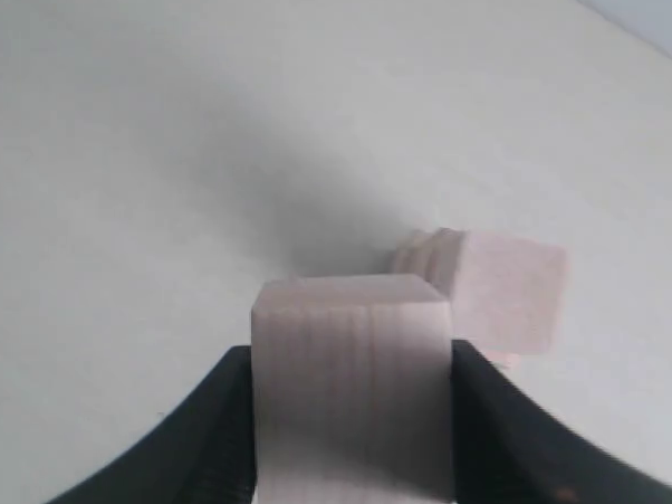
Compute the depth difference, the spot at pixel [522, 388] minus the spot at pixel [216, 387]. Measure in cm.
Answer:
32.1 centimeters farther.
Which is the closer of the two, the spot at pixel [358, 397] or the spot at pixel [364, 190]?
Answer:
It's the spot at pixel [358, 397].
Can you measure the spot at pixel [287, 490] to the spot at pixel [44, 339]? Measure in cm.
Answer:
I get 39.1 centimeters.
Determine whether the spot at pixel [44, 339] or the spot at pixel [287, 490] is closer to the camera.
Answer:
That's the spot at pixel [287, 490].
distance camera the spot at pixel [404, 53]
Measure in cm.
Answer:
I'd estimate 46.4 centimeters.
